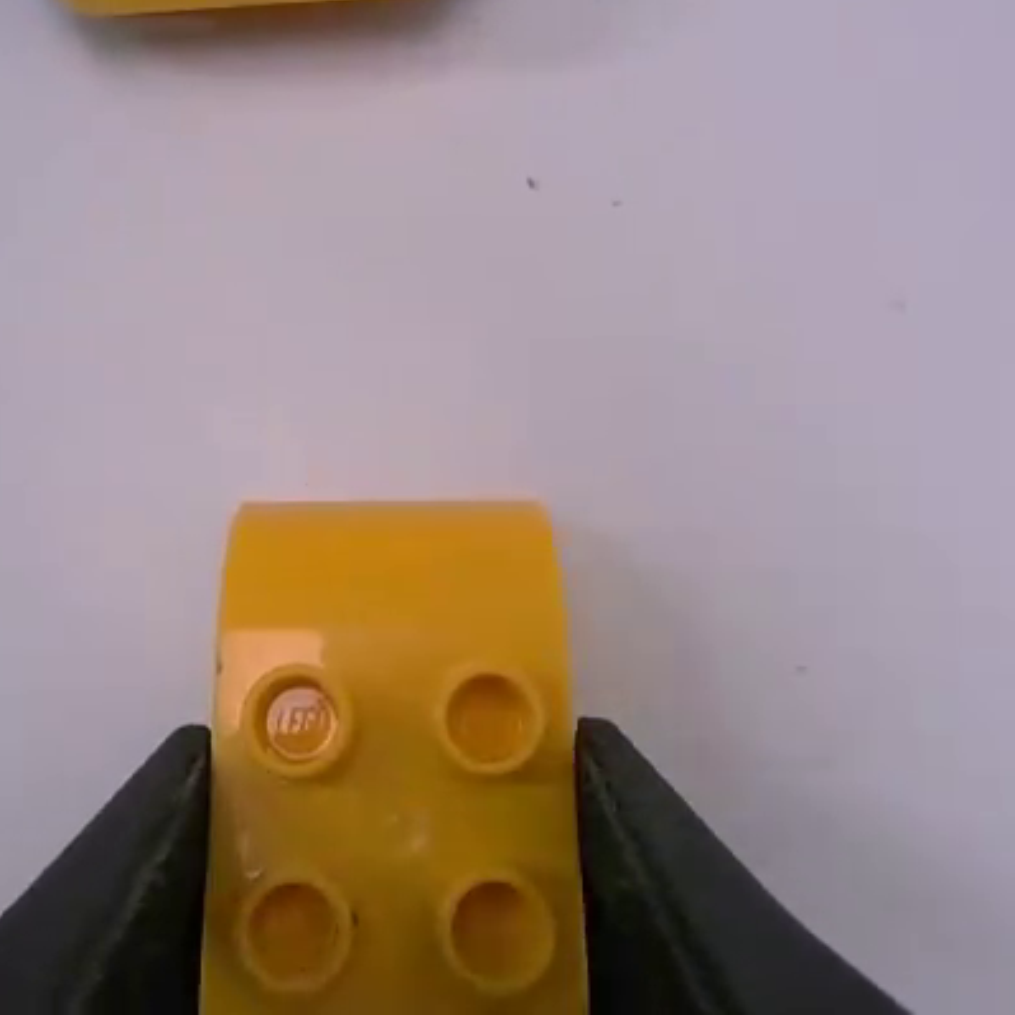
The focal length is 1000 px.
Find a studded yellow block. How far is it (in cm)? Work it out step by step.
Location: (393, 838)
Endpoints: (214, 759), (571, 759)
Apparent size = 571 - 214 = 357 px
True size ≈ 3.0 cm
Distance = focal length × true size / apparent size = 1000 × 3.0 / 357 = 8.4 cm
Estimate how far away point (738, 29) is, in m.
0.137
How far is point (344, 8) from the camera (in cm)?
13.8
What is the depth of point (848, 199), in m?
0.127
